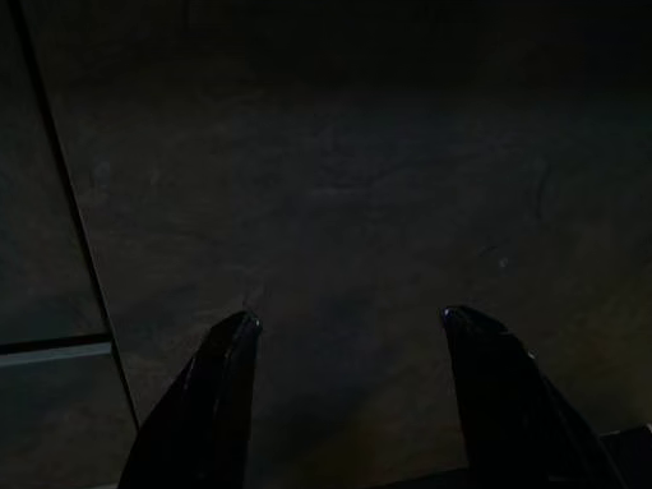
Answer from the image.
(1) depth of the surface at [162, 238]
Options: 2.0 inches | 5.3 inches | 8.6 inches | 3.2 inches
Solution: 8.6 inches
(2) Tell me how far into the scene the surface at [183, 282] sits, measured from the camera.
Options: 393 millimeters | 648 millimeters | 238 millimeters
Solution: 238 millimeters
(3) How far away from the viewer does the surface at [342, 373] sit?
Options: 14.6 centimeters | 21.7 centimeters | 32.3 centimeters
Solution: 32.3 centimeters
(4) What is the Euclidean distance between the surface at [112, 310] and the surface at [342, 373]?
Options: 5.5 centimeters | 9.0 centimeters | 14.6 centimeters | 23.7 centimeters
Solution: 14.6 centimeters
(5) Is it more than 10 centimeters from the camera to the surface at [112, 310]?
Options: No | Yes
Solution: Yes
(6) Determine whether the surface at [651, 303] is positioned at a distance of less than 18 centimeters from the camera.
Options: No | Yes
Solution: No
